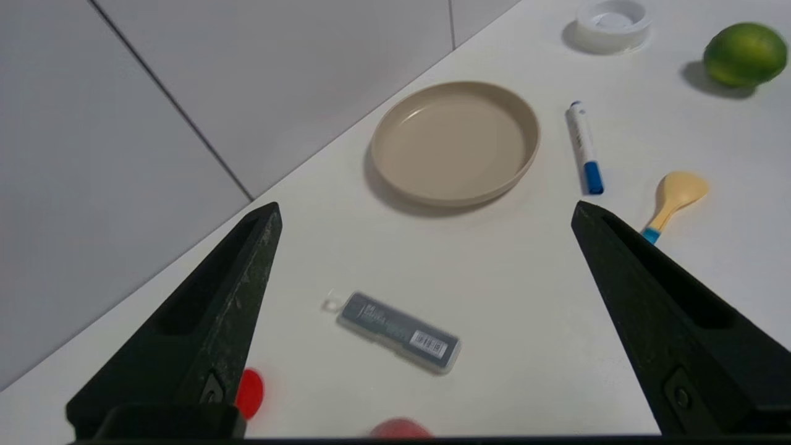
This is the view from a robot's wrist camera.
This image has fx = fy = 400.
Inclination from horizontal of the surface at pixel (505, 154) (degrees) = 5
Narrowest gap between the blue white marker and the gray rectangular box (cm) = 22.3
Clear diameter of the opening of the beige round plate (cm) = 20.2
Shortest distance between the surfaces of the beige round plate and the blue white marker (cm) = 4.3
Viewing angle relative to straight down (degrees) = 36
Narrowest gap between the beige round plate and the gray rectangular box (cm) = 12.8
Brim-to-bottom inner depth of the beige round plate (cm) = 2.2
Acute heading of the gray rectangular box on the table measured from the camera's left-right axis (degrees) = 29
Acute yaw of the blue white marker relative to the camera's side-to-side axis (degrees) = 84
